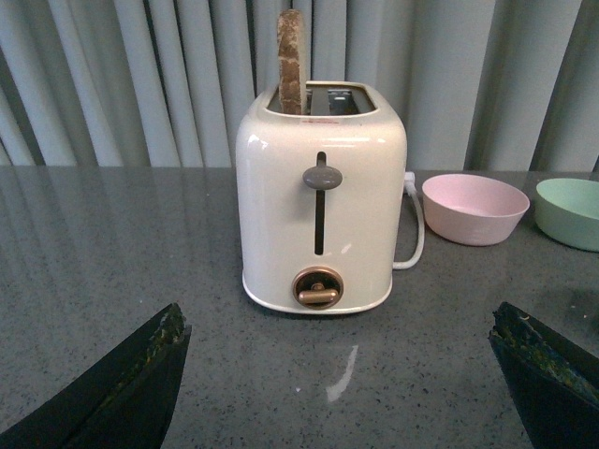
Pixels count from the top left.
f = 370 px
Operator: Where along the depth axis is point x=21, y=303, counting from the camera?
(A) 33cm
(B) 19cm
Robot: (A)
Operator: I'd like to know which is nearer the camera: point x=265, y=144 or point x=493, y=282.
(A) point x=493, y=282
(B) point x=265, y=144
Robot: (B)
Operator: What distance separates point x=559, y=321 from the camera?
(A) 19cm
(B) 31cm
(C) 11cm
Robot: (B)
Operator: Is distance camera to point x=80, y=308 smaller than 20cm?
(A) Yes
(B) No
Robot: (B)
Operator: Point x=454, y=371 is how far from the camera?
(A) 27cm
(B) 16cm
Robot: (A)
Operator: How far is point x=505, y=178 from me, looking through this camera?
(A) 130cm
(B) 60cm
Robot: (B)
